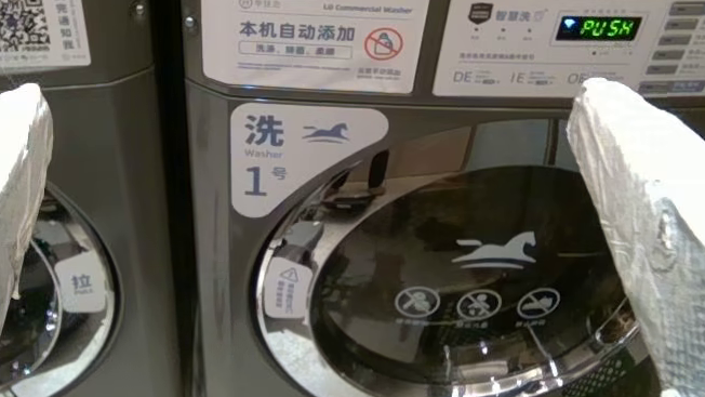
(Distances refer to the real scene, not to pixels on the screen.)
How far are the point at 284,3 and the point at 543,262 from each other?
463 mm

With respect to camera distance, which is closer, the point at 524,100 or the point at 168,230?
the point at 524,100

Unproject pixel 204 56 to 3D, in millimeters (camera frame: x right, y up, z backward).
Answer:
(-133, 128, -627)

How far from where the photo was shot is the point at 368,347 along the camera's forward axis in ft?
3.10

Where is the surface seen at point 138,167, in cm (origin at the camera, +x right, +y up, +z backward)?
(-22.6, 3.3, -73.5)

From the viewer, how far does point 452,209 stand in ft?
2.59

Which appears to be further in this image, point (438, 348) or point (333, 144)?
point (438, 348)

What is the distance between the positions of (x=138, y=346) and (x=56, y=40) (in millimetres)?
479

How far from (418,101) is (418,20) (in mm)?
87

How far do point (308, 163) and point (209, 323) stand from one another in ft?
1.06

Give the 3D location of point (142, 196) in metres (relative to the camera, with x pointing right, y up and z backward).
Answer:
(-0.231, 0.002, -0.765)

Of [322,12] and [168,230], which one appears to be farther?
[168,230]

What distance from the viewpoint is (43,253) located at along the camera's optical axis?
0.78 metres

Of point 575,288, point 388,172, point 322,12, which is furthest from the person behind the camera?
point 575,288

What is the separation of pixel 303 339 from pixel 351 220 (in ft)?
0.68

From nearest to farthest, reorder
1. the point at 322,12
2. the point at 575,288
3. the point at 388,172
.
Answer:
the point at 322,12
the point at 388,172
the point at 575,288

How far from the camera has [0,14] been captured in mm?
570

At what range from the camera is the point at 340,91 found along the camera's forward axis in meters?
0.65

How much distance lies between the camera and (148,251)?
32.59 inches

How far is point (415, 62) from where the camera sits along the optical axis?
63.2 centimetres

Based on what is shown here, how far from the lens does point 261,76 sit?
24.91 inches

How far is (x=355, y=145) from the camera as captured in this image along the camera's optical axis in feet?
2.28

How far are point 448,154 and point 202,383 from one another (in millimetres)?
588
